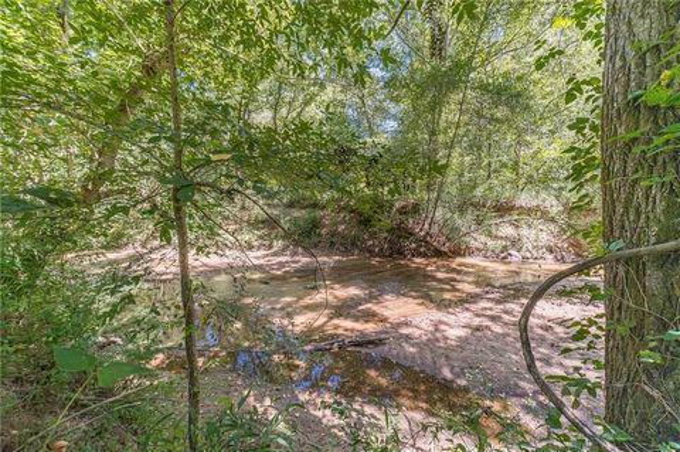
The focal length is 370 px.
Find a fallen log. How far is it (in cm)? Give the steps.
Location: (347, 343)
Edge pixels: (302, 349), (391, 336)
Size in pixels = sqrt((391 - 302)**2 + (349 - 336)**2) = 90 px
True size ~ 115.0 cm
Distance from the camera = focal length * true size / size in pixels = 370 * 115.0 / 90 = 472.8 cm
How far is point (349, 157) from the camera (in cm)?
210.6
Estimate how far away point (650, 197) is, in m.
1.862
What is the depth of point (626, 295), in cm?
191.5
